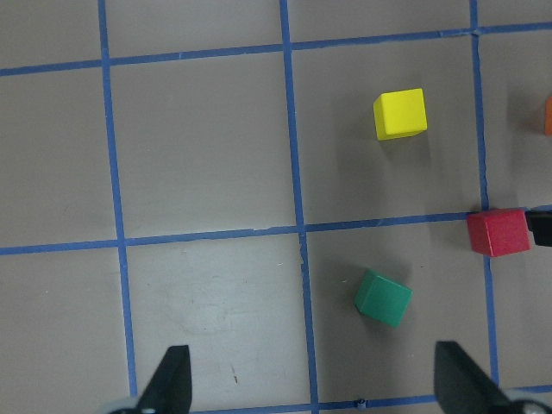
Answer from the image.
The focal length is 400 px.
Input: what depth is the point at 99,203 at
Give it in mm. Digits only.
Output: 528
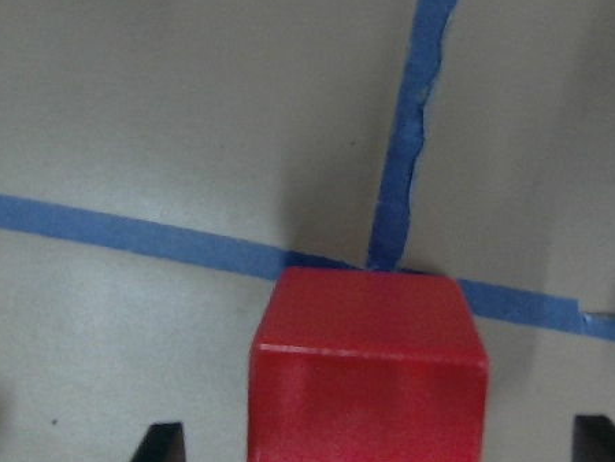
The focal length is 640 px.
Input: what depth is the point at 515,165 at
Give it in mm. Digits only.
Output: 165
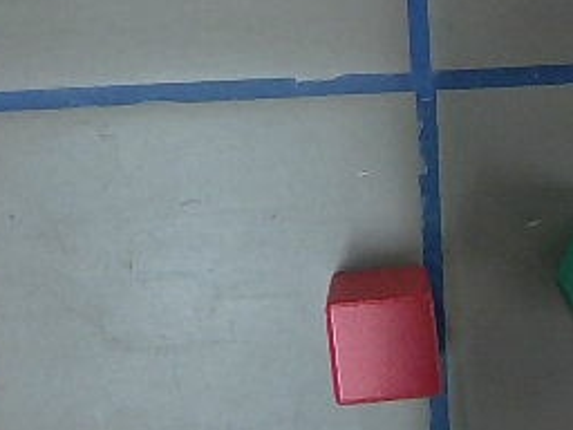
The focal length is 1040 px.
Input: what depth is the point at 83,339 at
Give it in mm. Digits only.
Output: 543
